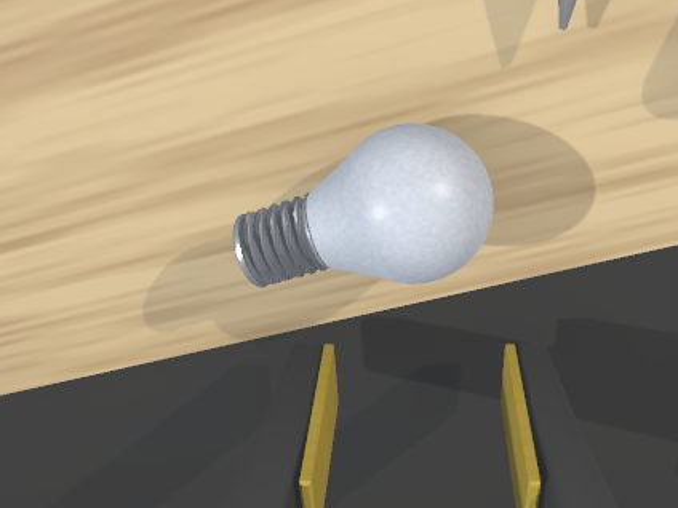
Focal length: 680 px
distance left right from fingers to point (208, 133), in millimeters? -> left: 33
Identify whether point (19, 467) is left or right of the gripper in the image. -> left
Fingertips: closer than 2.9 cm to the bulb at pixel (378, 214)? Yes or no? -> no
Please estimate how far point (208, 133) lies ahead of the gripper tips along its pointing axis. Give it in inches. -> 0.3
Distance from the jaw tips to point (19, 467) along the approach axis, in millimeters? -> 12
